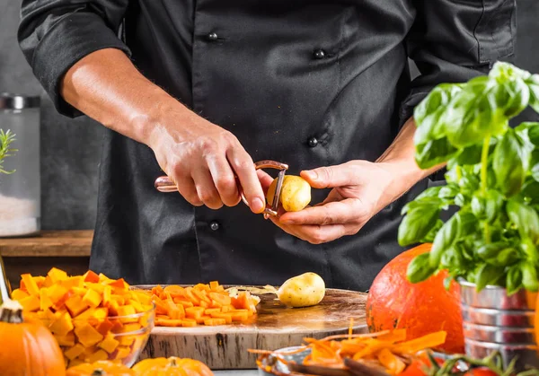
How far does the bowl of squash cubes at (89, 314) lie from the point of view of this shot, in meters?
1.31 m
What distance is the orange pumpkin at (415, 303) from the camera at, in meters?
1.31 m
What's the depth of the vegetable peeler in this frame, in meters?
1.74 m
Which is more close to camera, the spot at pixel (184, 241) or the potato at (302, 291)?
the potato at (302, 291)
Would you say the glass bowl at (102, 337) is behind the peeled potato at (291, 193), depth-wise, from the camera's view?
nope
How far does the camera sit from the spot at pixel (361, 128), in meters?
2.06 m
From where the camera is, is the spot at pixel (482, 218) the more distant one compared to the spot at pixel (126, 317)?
nope
